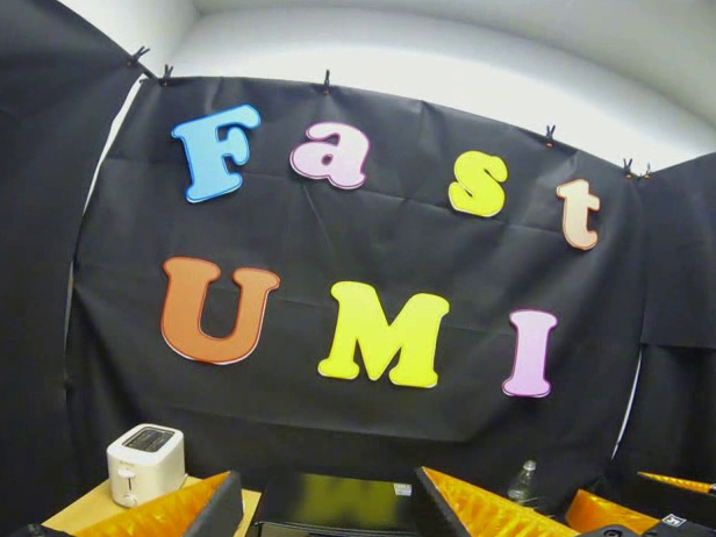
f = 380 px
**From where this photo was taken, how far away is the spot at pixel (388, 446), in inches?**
The camera is 33.5 in from the spot at pixel (388, 446).

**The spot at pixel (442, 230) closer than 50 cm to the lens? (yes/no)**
No

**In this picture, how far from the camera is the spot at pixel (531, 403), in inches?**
That's 34.5 in.

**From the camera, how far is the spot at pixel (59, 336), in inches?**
That's 27.1 in.

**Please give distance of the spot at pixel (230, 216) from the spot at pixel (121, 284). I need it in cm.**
I get 34.8 cm.

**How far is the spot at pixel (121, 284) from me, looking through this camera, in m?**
0.809 m, roughly.

